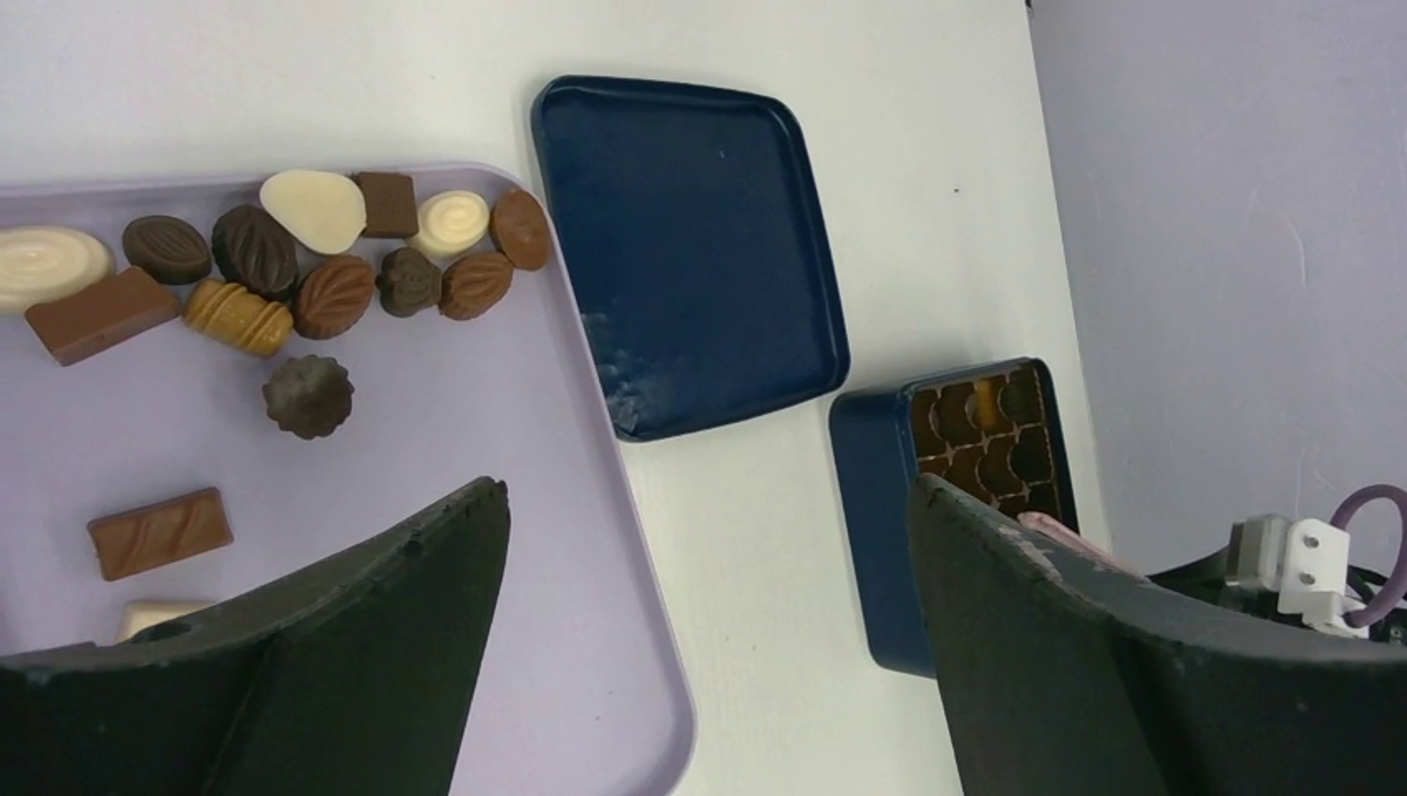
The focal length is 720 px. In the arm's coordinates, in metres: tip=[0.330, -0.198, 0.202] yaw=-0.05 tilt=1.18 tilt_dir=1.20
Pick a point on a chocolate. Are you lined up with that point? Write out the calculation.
Chocolate: pixel (168, 531)
Spot straight below the gripper: (429, 514)
Gap right in the picture ≈ -0.087 m
Gap up in the picture ≈ -0.007 m
Picture right, in the arm's axes = (cos(yaw), sin(yaw)) = (cos(-0.05), sin(-0.05)) = (0.999, -0.050)
Picture up, in the arm's axes = (-sin(yaw), cos(yaw)) = (0.050, 0.999)
Move = gap right * picture right + gap up * picture up = -0.087 * (0.999, -0.050) + (-0.007) * (0.050, 0.999) = (-0.087, -0.003) m
New position = tip + move = (0.330, -0.198) + (-0.087, -0.003) = (0.243, -0.201) m
Length of the move = sqrt((-0.087)^2 + (-0.003)^2) = 0.087 m
Lined up (within 0.02 m)? 0.087 >= 0.02, so no
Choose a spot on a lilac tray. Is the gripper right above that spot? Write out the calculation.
Lilac tray: pixel (133, 427)
Spot straight below the gripper: (429, 514)
Gap right in the picture ≈ -0.099 m
Gap up in the picture ≈ 0.027 m
Picture right, in the arm's axes = (cos(yaw), sin(yaw)) = (cos(-0.05), sin(-0.05)) = (0.999, -0.050)
Picture up, in the arm's axes = (-sin(yaw), cos(yaw)) = (0.050, 0.999)
Move = gap right * picture right + gap up * picture up = -0.099 * (0.999, -0.050) + 0.027 * (0.050, 0.999) = (-0.098, 0.032) m
New position = tip + move = (0.330, -0.198) + (-0.098, 0.032) = (0.232, -0.166) m
Length of the move = sqrt((-0.098)^2 + 0.032^2) = 0.103 m
Lined up (within 0.02 m)? 0.103 >= 0.02, so no
